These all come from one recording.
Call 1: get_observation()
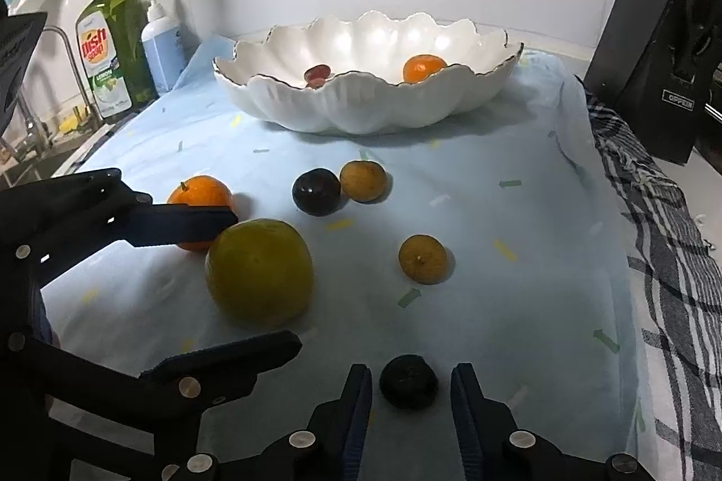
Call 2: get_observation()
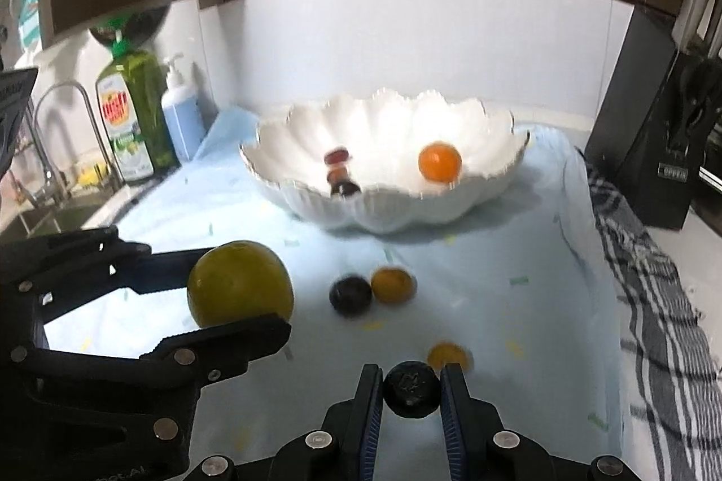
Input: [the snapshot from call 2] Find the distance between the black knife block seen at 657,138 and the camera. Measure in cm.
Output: 25.5
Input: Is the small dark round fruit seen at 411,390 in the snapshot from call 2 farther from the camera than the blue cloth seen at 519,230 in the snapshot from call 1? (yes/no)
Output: no
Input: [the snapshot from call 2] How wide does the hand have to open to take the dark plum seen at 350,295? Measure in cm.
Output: 2.8
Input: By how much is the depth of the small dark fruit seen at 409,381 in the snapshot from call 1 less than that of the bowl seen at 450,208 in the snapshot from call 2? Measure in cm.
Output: 12.8
